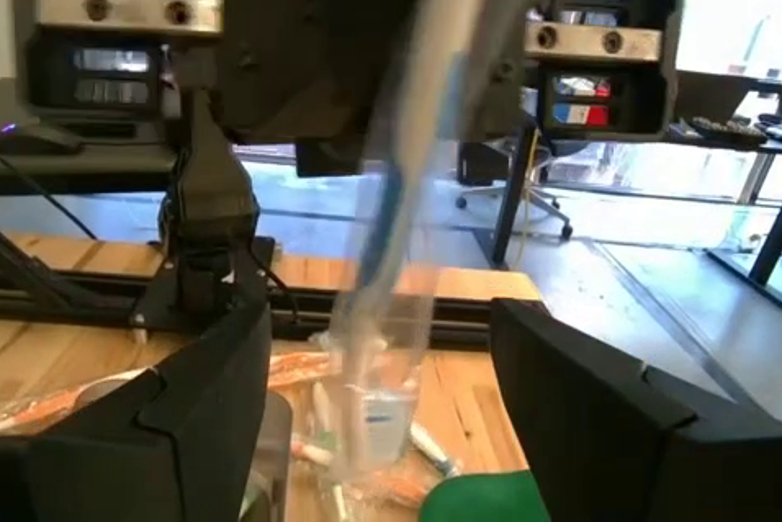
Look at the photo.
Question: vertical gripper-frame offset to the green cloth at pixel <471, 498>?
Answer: 244 millimeters down

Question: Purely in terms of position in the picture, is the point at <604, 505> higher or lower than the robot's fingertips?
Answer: lower

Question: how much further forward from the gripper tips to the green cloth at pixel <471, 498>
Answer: 176 millimeters

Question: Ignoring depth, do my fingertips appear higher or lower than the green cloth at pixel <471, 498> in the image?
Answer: higher

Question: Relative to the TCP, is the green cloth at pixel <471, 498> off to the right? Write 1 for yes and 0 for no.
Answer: 1

